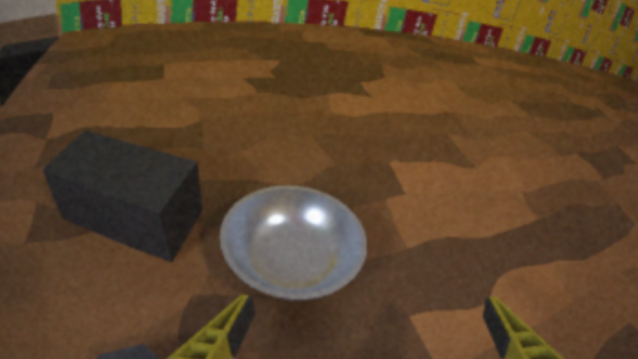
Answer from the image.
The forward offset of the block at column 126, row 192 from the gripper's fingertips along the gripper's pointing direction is 19 mm.
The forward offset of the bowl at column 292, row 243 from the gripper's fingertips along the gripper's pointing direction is 60 mm.
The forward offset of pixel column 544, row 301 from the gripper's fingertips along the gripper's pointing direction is 59 mm.
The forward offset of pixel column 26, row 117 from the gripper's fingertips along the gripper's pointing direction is 103 mm.
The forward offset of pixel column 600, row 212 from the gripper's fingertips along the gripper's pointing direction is 169 mm.
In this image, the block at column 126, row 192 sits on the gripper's left.
